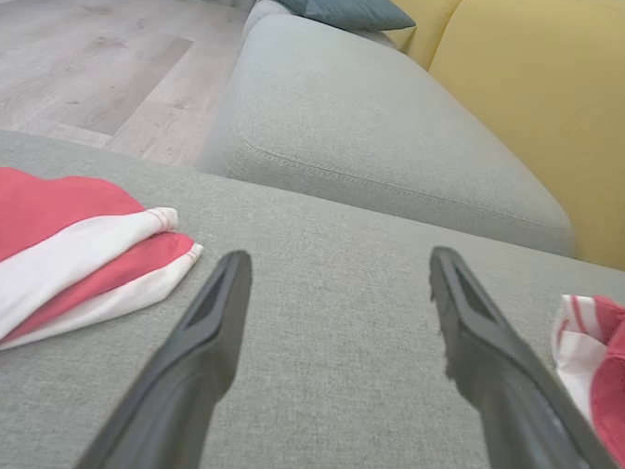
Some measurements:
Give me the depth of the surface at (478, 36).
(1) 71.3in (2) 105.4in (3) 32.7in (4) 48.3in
(4)
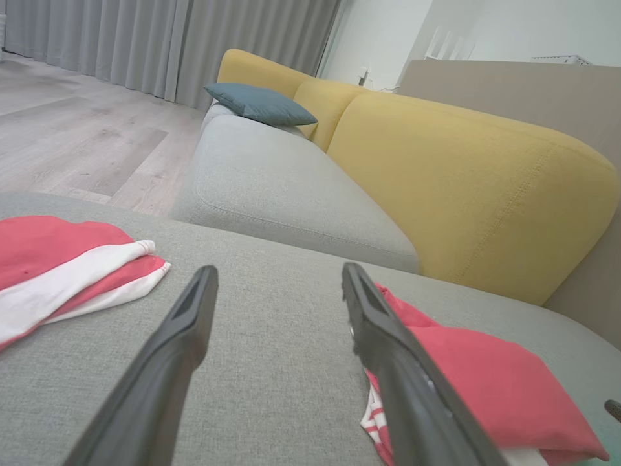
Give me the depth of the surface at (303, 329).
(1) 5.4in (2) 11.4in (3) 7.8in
(2)
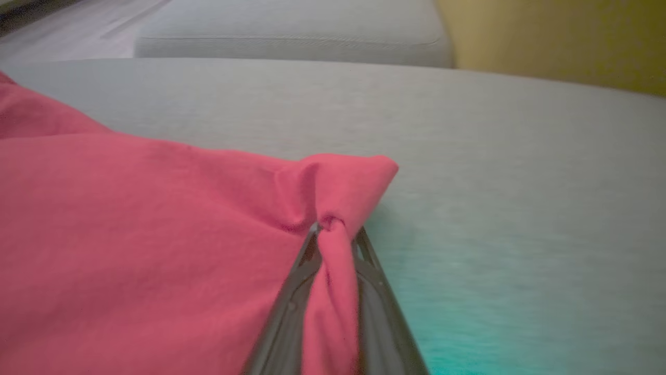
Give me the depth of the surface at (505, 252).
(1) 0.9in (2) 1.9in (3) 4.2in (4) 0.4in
(3)
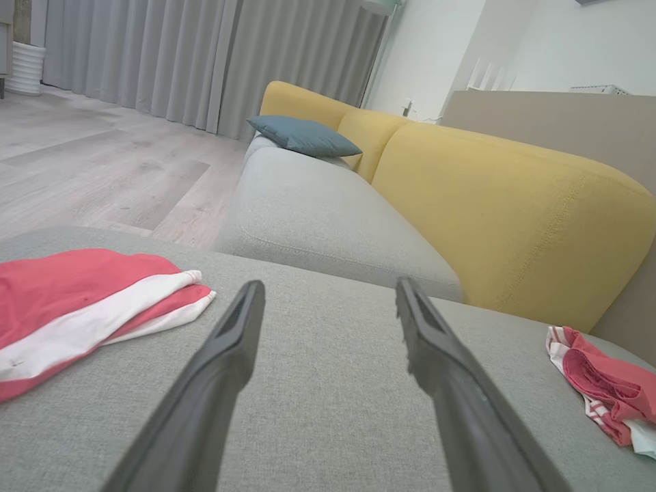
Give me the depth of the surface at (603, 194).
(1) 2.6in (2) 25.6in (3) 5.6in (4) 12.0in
(2)
